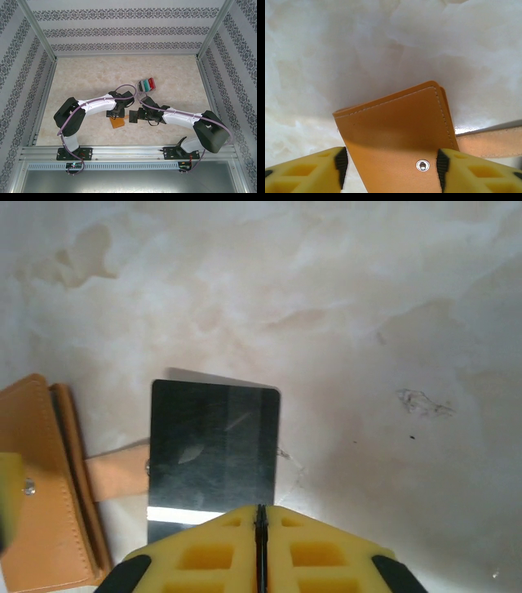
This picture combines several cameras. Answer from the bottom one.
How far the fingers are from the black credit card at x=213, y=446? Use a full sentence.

Measured at the fingertips, my distance to the black credit card at x=213, y=446 is 3.9 cm.

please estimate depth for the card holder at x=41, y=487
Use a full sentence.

The range from the camera to the card holder at x=41, y=487 is 15.7 cm.

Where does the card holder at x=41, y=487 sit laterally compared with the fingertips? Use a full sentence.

Measured left/right from the fingertips, the card holder at x=41, y=487 sits 10.9 cm left.

